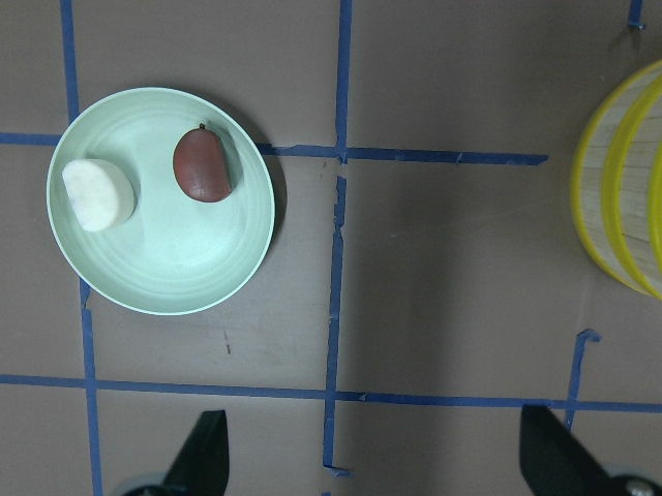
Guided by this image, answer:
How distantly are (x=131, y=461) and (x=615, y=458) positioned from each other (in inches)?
19.71

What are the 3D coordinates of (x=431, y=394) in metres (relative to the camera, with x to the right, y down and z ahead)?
(0.098, 0.144, 0.479)

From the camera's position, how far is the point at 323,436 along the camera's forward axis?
49.1 cm

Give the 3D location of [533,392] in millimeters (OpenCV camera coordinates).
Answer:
(198, 142, 476)

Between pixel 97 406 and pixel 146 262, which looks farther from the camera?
pixel 97 406

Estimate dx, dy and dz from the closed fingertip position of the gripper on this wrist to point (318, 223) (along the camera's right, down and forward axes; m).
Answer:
(-0.027, -0.082, 0.286)

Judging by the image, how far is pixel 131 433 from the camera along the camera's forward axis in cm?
49.4

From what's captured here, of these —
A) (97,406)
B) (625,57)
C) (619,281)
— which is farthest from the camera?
(97,406)

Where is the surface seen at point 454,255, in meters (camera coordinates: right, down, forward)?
(0.113, 0.005, 0.450)

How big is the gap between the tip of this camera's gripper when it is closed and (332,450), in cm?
36.6

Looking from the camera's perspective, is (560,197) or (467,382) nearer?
(560,197)

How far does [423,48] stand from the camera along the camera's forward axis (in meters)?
0.412

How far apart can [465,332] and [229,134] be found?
288 millimetres

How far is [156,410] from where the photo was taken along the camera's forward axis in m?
0.488

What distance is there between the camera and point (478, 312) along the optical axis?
46.1 centimetres

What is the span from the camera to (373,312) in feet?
1.519

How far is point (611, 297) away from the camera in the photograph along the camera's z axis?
455 mm

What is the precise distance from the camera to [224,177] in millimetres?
404

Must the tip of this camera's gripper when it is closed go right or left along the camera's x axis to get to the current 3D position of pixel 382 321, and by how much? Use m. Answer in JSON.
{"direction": "right", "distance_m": 0.034}

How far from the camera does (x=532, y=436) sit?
138mm

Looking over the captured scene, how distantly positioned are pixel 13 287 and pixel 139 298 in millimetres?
131

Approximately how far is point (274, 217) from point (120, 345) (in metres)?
0.202

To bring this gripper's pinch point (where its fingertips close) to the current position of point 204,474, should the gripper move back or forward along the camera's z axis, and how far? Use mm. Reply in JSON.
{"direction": "back", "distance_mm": 39}

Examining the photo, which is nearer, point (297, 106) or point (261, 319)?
point (297, 106)

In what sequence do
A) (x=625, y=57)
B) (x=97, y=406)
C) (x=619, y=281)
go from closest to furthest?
(x=625, y=57) → (x=619, y=281) → (x=97, y=406)

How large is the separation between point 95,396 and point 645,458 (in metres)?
0.566

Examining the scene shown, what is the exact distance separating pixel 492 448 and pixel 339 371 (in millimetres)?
178
